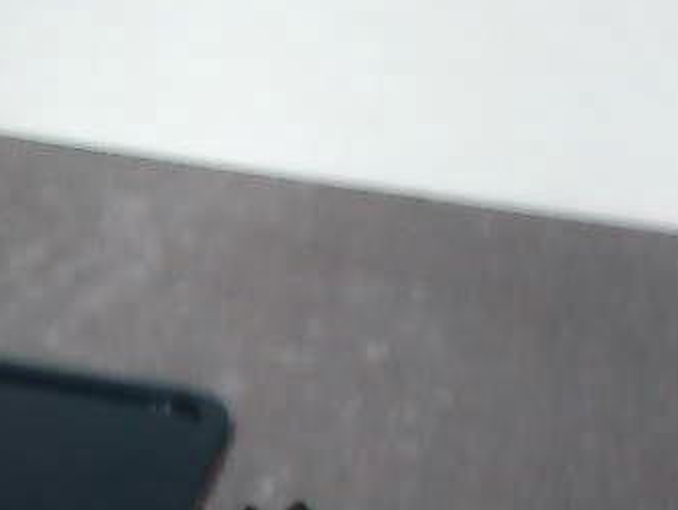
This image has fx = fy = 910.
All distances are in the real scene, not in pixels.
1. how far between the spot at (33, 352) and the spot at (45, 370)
About 3.3 centimeters.
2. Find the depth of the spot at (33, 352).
About 43.7 centimeters.
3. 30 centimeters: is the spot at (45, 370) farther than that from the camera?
Yes.
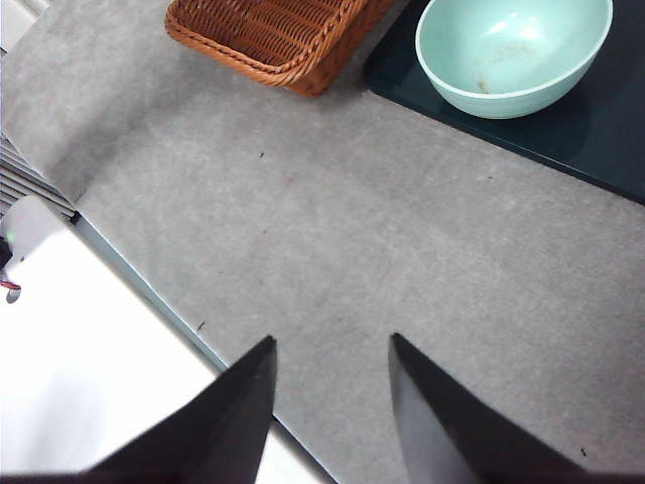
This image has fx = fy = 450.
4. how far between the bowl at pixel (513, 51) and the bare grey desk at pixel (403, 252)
About 17.8 centimeters.
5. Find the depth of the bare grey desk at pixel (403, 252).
About 32.8 centimeters.
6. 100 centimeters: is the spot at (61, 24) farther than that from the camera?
No.
